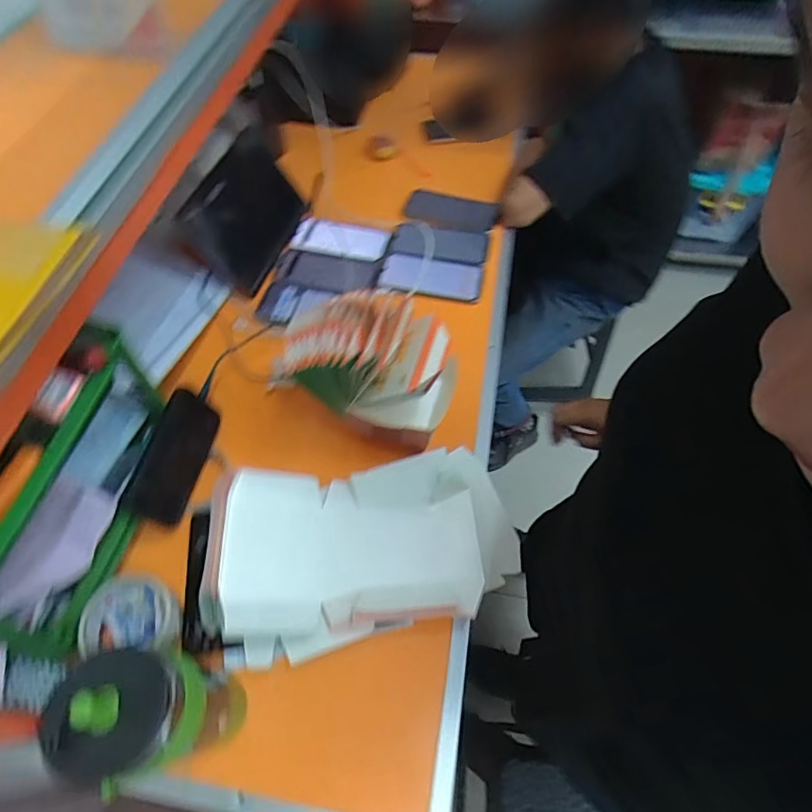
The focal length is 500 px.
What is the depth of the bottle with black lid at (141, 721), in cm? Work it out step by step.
Endpoints: (51, 774), (235, 679)
Real size ≈ 16.8 cm
Size in the image = √((235 - 51)² + (774 - 679)²) = 207 px
Distance from the camera = focal length × real size / size in the image = 500 × 16.8 / 207 = 40.6 cm
